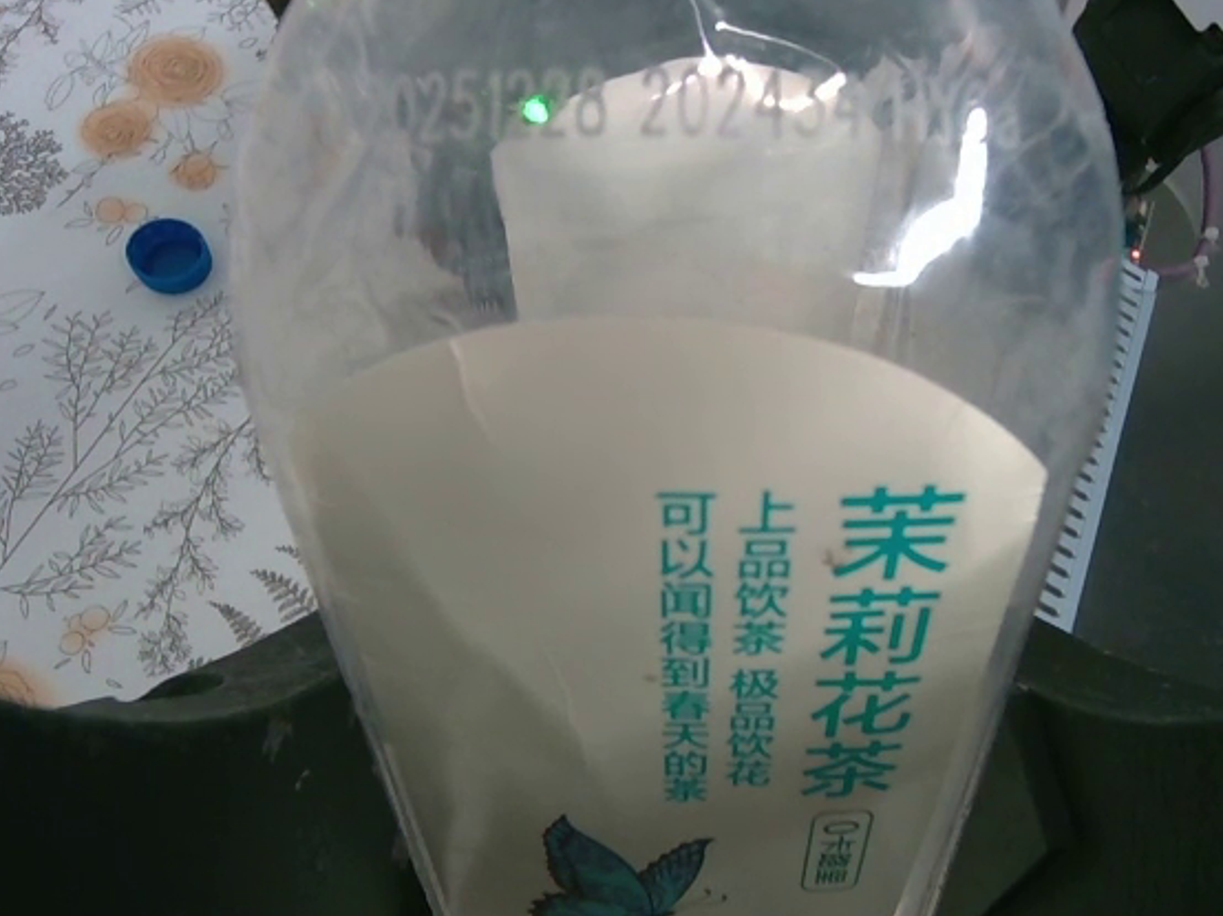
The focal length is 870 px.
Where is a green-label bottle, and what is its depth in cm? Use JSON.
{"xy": [681, 546], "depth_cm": 5.7}
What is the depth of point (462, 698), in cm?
6.6
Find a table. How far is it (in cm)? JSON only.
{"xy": [62, 502], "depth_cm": 33.0}
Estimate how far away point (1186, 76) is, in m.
0.38
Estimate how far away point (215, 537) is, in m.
0.34
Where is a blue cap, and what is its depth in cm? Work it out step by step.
Position in the image: (166, 257)
Endpoints: (168, 219), (168, 294)
Apparent size = 294 − 219 = 75 px
Real size ≈ 3.3 cm
Depth = focal length × real size / apparent size = 870 × 3.3 / 75 = 38.3 cm
